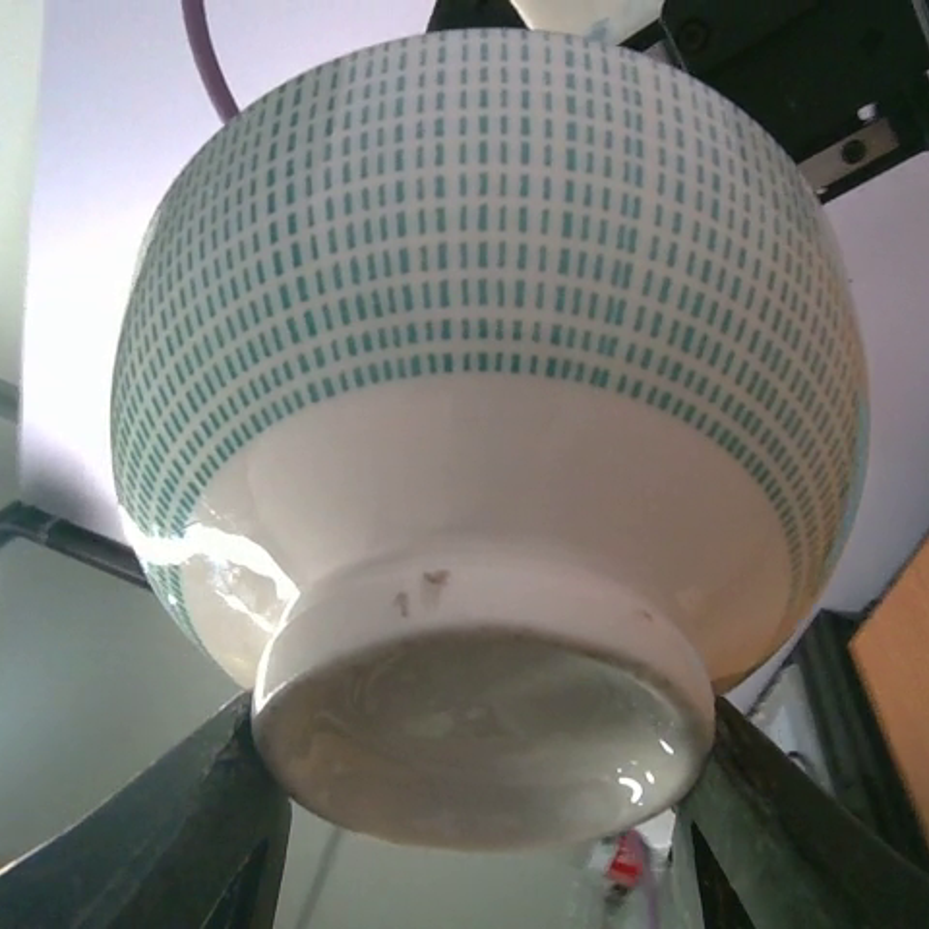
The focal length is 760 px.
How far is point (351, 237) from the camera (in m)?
0.075
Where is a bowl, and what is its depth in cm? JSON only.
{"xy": [492, 397], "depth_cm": 7.2}
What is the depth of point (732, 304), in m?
0.077
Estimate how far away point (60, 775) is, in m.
1.273
